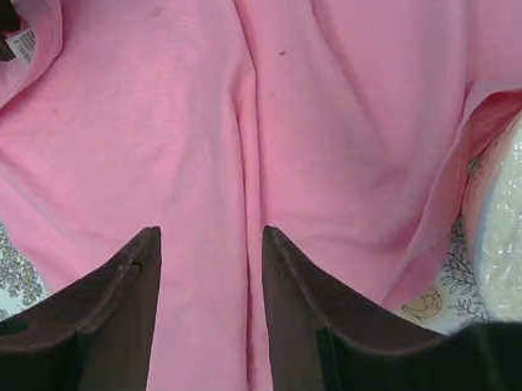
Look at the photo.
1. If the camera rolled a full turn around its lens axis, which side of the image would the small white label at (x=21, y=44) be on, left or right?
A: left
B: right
A: left
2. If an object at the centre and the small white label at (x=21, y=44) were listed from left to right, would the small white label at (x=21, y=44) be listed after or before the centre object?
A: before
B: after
A: before
